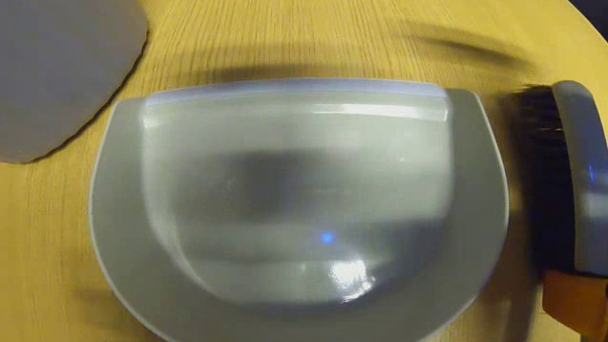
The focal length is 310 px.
[request] Report the depth value at the dustpan @ (x=298, y=203). A rough figure will do.
[reply] Roughly 152 mm.
[request] Report the depth value at the spot at pixel (x=213, y=103). A rough figure will do.
[reply] Roughly 158 mm.
[request] Report the depth value at the spot at pixel (x=361, y=274). A rough figure will do.
[reply] Roughly 141 mm.
